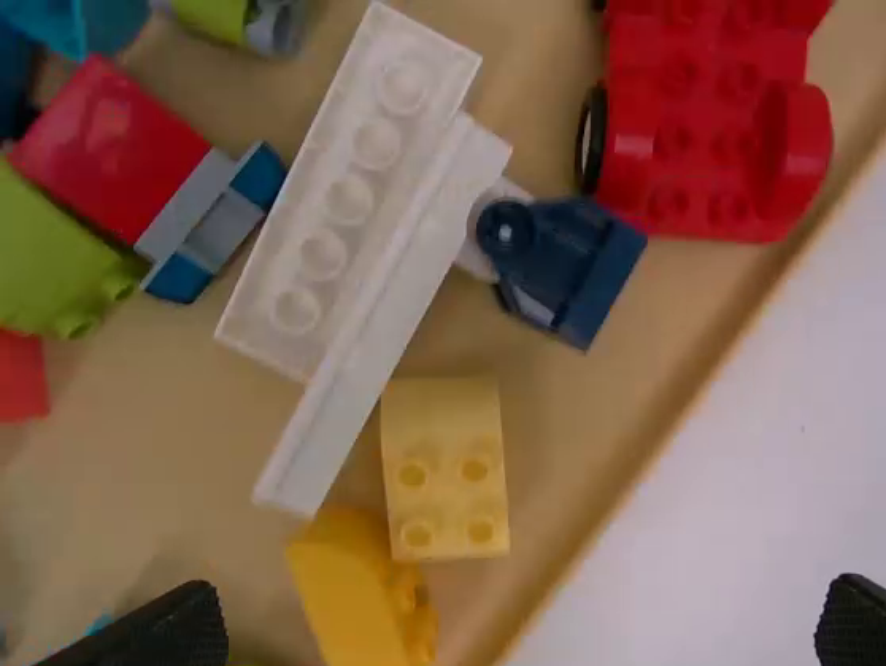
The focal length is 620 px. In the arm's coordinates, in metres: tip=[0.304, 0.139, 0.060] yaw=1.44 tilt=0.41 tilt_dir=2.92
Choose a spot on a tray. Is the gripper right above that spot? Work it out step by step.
Tray: at (612, 453)
Spot straight below the gripper: (513, 505)
Offset right in the image ≈ 0.030 m
Offset up in the image ≈ 0.010 m
Image right, in the arm's axes = (cos(yaw), sin(yaw)) = (cos(1.44), sin(1.44)) = (0.130, 0.991)
Image up, in the arm's axes = (-sin(yaw), cos(yaw)) = (-0.991, 0.130)
Move = offset right × image right + offset up × image up = 0.030 × (0.130, 0.991) + 0.010 × (-0.991, 0.130) = (-0.006, 0.031) m
New position = tip + move = (0.304, 0.139) + (-0.006, 0.031) = (0.298, 0.170) m
Length of the move = √((-0.006)² + 0.031²) = 0.032 m
Lined up (within 0.02 m)? 0.032 ≥ 0.02, so no
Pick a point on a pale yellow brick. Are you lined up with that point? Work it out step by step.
Pale yellow brick: at (446, 471)
Spot straight below the gripper: (513, 505)
Offset right in the image ≈ -0.017 m
Offset up in the image ≈ 0.009 m
Image right, in the arm's axes = (cos(yaw), sin(yaw)) = (cos(1.44), sin(1.44)) = (0.130, 0.991)
Image up, in the arm's axes = (-sin(yaw), cos(yaw)) = (-0.991, 0.130)
Move = offset right × image right + offset up × image up = -0.017 × (0.130, 0.991) + 0.009 × (-0.991, 0.130) = (-0.011, -0.016) m
New position = tip + move = (0.304, 0.139) + (-0.011, -0.016) = (0.293, 0.123) m
Length of the move = √((-0.011)² + (-0.016)²) = 0.019 m
Lined up (within 0.02 m)? 0.019 < 0.02, so yes
